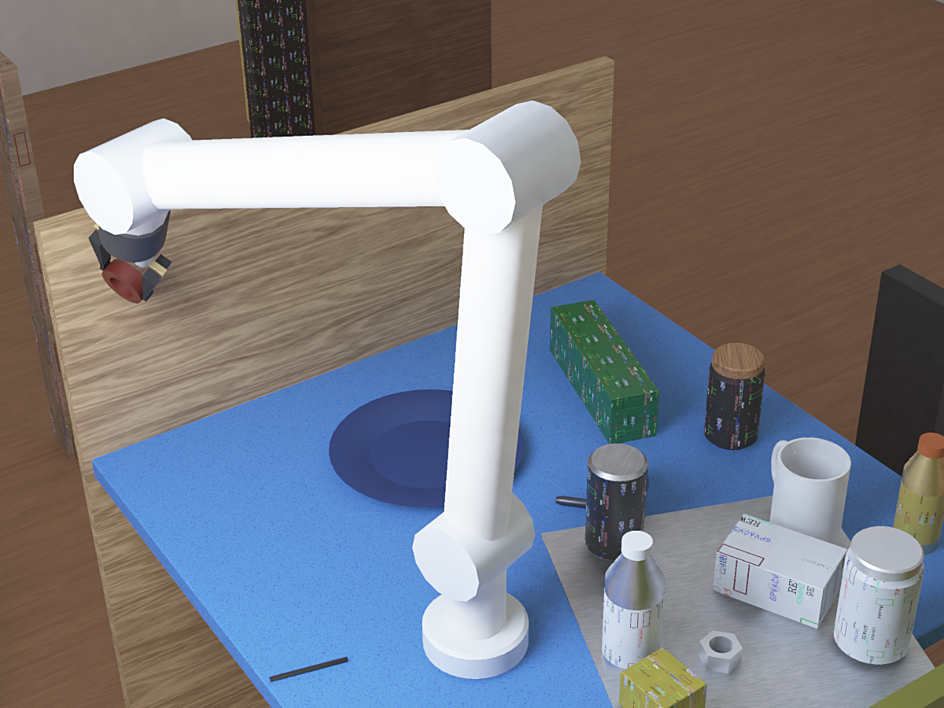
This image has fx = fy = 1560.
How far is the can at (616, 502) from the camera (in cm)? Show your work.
Actual span ≈ 6.5 cm
Opposite edges: (586, 500), (645, 504)
Span in the image = √((645 - 586)² + (504 - 500)²) = 59 px
Depth = focal length × actual span / span in the image = 1560 × 6.5 / 59 = 171.9 cm
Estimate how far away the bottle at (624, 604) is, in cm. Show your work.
Actual span ≈ 5.8 cm
Opposite edges: (604, 603), (662, 606)
Span in the image = √((662 - 604)² + (606 - 603)²) = 58 px
Depth = focal length × actual span / span in the image = 1560 × 5.8 / 58 = 156.0 cm
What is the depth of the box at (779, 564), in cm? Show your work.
Actual span ≈ 9.1 cm
Opposite edges: (764, 608), (792, 531)
Span in the image = √((792 - 764)² + (608 - 531)²) = 82 px
Depth = focal length × actual span / span in the image = 1560 × 9.1 / 82 = 173.1 cm
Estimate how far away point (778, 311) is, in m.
3.687
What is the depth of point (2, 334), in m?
3.643
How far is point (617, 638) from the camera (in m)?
1.576
